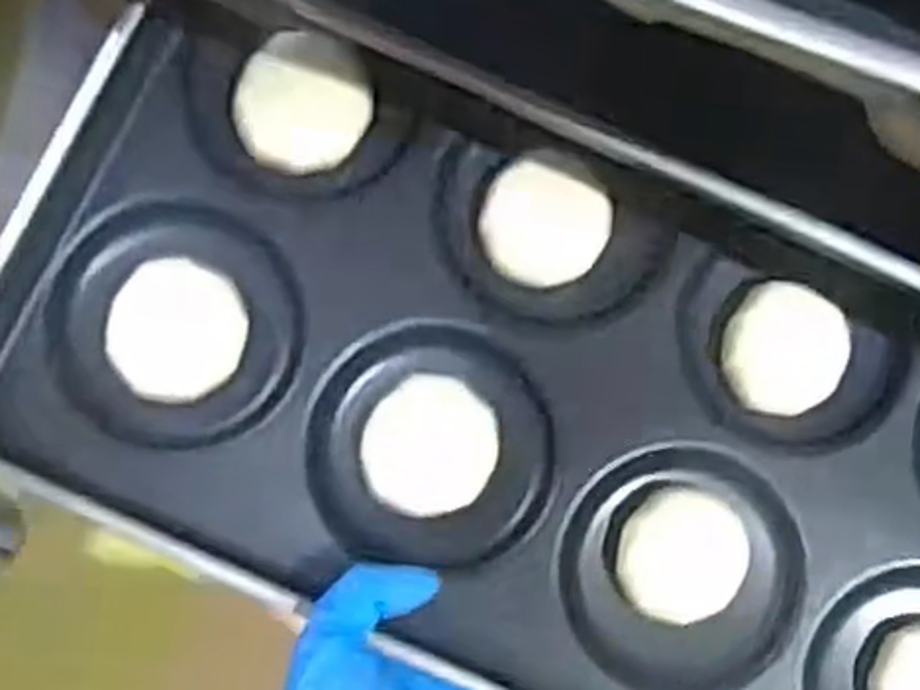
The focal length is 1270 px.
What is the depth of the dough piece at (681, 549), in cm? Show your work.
Endpoints: (681, 486), (681, 629)
True span ≈ 6.1 cm
Span in the image = 629 − 486 = 143 px
Distance from the camera = focal length × true span / span in the image = 1270 × 6.1 / 143 = 54.2 cm
